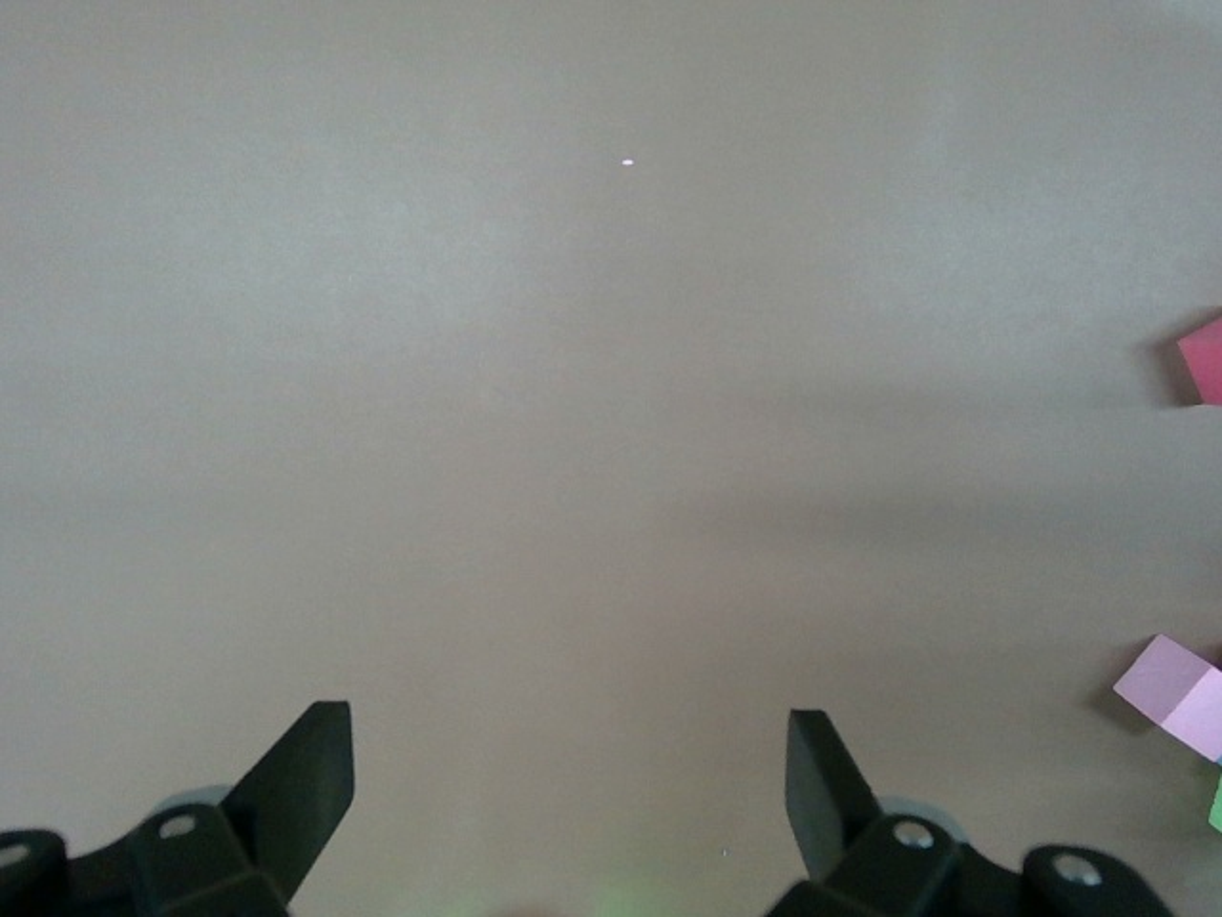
What's the grasp width for the pale pink block located at (1169, 669) in metres?
Just about 0.063 metres.
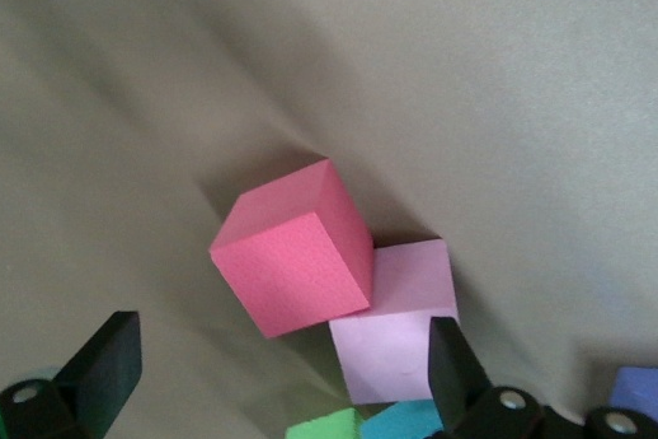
What's the grasp width for the pink block located at (291, 250) in metres?
Just about 0.083 metres.
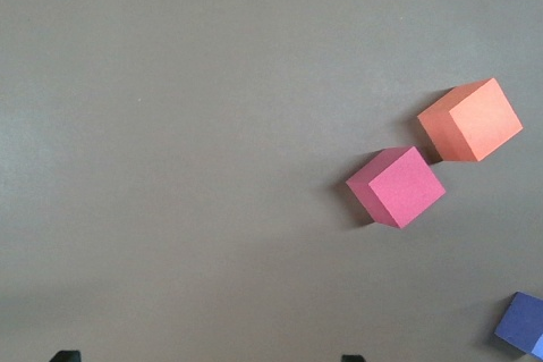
What's the grasp width for the pale pink cube located at (396, 187) in metres?
Just about 0.076 metres.
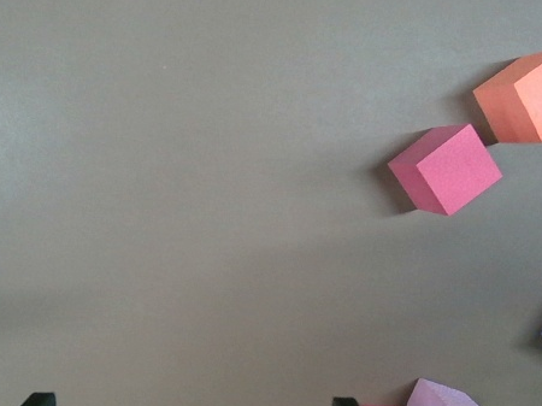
What's the grasp width for the hot-pink cube located at (446, 166) in metres?
Just about 0.081 metres.
